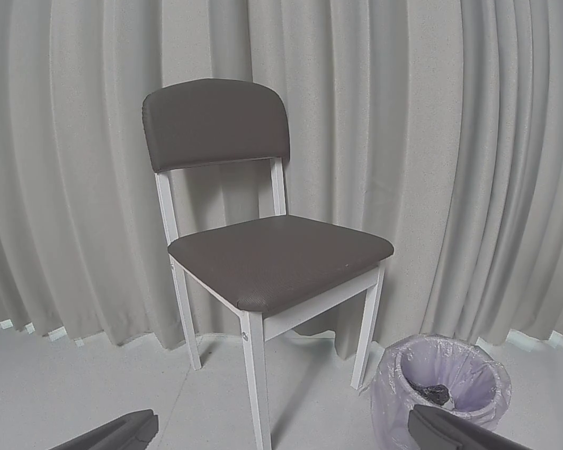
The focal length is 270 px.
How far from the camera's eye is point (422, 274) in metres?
0.721

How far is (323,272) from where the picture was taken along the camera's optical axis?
16.91 inches

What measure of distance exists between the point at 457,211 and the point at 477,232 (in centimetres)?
8.8

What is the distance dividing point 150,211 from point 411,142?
0.725m

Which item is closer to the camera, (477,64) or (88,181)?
(477,64)

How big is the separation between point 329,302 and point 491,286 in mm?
584

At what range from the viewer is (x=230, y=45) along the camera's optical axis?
67.7 cm

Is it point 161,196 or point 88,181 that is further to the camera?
point 88,181

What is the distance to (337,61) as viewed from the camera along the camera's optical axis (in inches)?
25.41

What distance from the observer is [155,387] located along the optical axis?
0.674 metres

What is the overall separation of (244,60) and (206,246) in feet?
1.757

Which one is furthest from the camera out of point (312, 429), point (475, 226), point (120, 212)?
point (120, 212)

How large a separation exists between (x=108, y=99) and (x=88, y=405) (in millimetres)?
861

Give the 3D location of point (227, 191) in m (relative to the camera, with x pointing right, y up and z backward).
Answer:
(-0.151, 0.098, -0.777)

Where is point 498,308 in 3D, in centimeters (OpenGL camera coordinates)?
(75.9, -25.8, -77.6)

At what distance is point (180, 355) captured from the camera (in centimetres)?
81.4

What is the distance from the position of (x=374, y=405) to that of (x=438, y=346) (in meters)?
0.204

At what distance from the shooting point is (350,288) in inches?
20.42

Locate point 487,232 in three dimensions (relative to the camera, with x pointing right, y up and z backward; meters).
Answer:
(0.565, 0.001, -0.657)

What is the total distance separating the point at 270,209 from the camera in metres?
0.868

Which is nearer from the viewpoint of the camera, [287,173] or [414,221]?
[414,221]

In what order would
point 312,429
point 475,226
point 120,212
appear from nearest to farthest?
point 312,429, point 475,226, point 120,212

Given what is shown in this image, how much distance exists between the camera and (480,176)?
0.632 metres
